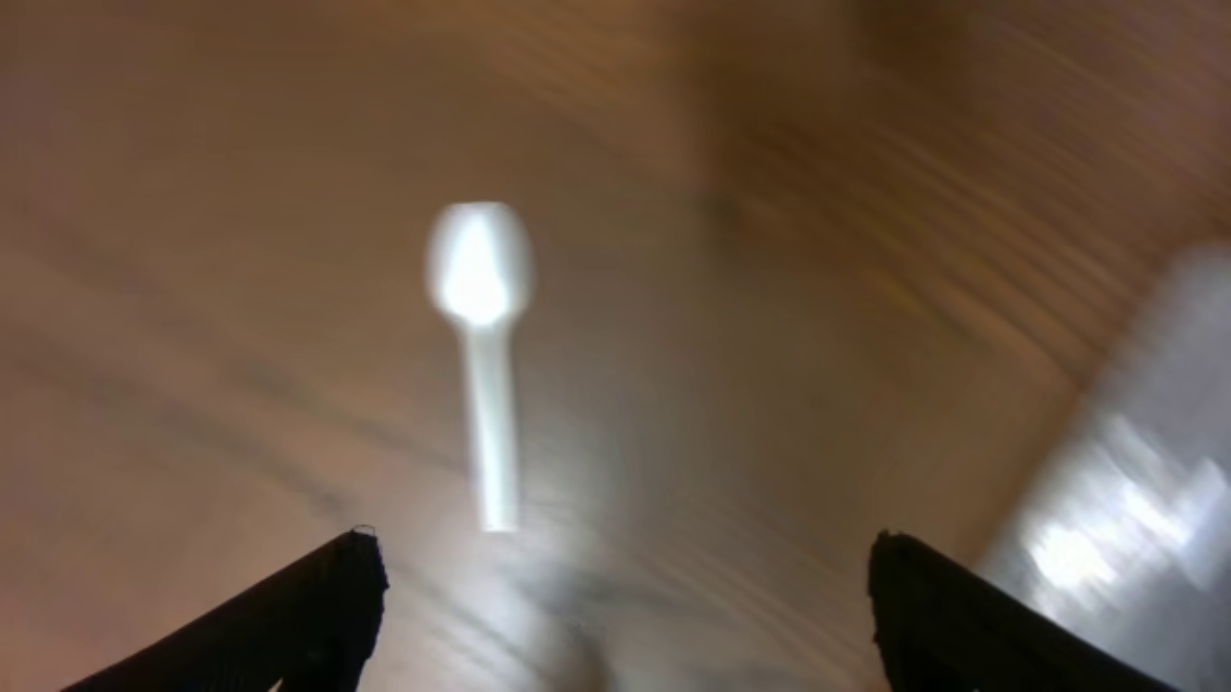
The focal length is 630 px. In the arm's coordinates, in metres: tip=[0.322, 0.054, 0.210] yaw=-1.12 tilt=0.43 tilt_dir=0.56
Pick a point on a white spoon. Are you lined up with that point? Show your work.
White spoon: pixel (481, 262)
Where the gripper would land: (639, 403)
Gap right in the picture ≈ -0.081 m
Gap up in the picture ≈ 0.070 m
Picture right, in the arm's axes = (cos(yaw), sin(yaw)) = (cos(-1.12), sin(-1.12)) = (0.436, -0.900)
Picture up, in the arm's axes = (-sin(yaw), cos(yaw)) = (0.900, 0.436)
Move = gap right · picture right + gap up · picture up = -0.081 · (0.436, -0.900) + 0.070 · (0.900, 0.436) = (0.028, 0.103) m
Target = tip + move = (0.322, 0.054) + (0.028, 0.103) = (0.350, 0.157) m
Distance to move = √(0.028² + 0.103²) = 0.107 m
Lined up (within 0.02 m)? 0.107 ≥ 0.02, so no
